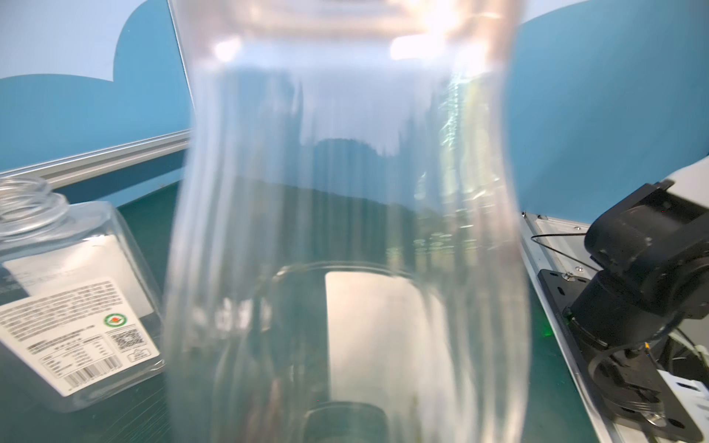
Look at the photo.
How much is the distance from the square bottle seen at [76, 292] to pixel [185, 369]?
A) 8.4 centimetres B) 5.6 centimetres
A
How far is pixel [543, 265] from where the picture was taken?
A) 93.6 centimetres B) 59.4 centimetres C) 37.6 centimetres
C
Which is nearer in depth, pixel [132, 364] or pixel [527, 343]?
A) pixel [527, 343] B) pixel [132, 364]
B
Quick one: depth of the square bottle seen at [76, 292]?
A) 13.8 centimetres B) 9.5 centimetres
A
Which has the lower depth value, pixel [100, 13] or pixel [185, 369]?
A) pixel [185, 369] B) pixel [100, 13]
A
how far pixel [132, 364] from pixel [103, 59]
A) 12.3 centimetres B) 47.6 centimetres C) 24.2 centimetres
B
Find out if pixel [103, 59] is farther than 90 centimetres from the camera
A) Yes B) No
B
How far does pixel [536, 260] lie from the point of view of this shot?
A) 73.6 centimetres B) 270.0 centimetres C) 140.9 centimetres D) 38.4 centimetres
D
